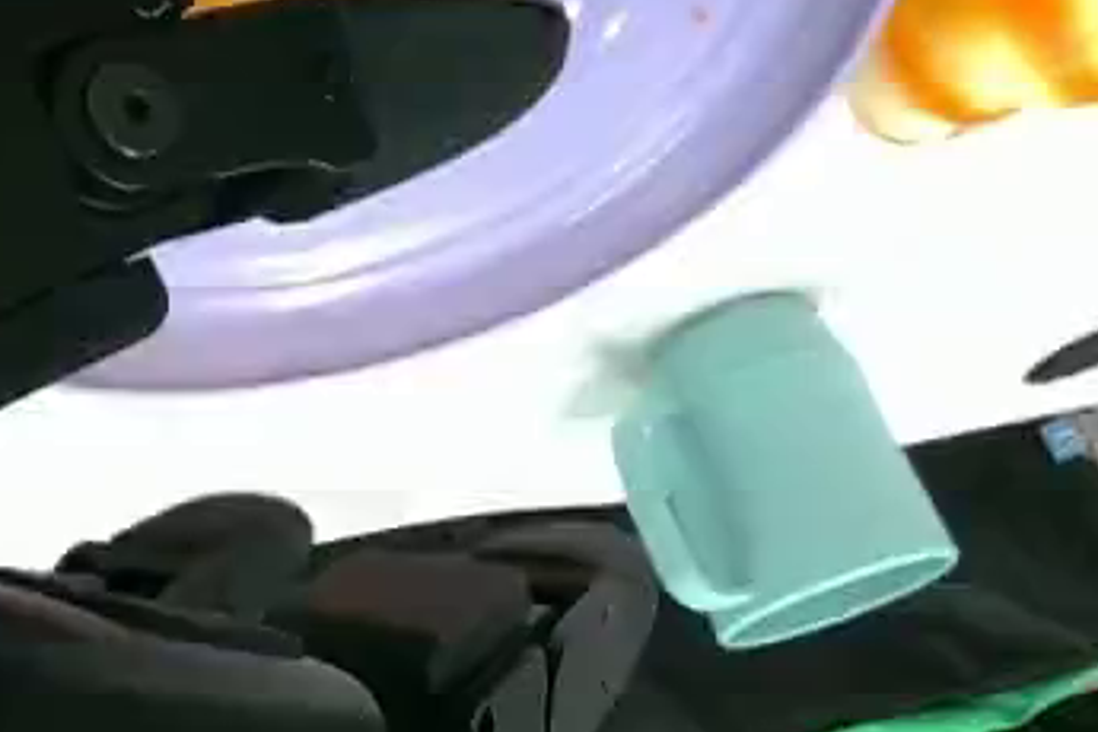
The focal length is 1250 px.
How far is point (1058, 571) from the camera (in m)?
0.91
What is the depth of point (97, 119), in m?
0.08
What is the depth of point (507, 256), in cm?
28.9
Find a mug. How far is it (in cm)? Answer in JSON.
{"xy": [781, 513], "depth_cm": 36.0}
